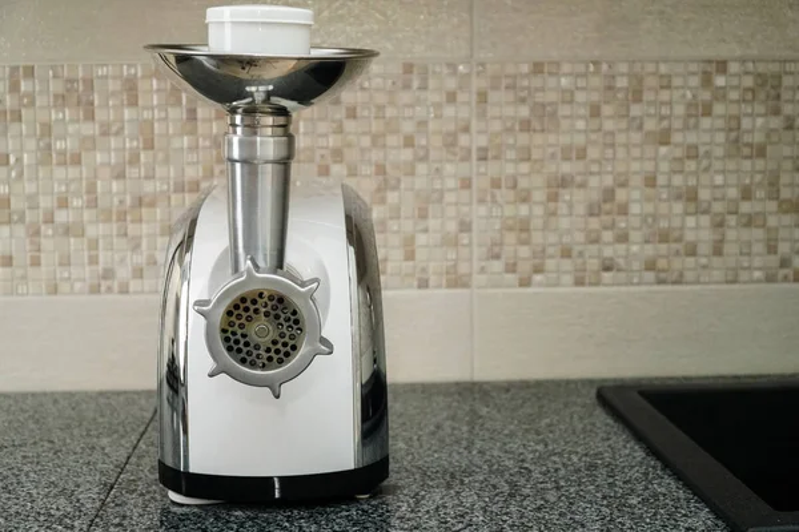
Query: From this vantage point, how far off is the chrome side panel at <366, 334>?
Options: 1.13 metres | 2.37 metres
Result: 1.13 metres
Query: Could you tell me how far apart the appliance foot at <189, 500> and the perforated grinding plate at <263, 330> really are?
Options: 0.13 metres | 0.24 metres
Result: 0.13 metres
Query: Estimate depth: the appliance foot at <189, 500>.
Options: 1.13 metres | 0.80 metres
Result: 1.13 metres
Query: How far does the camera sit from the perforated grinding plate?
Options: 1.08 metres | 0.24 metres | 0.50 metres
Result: 1.08 metres
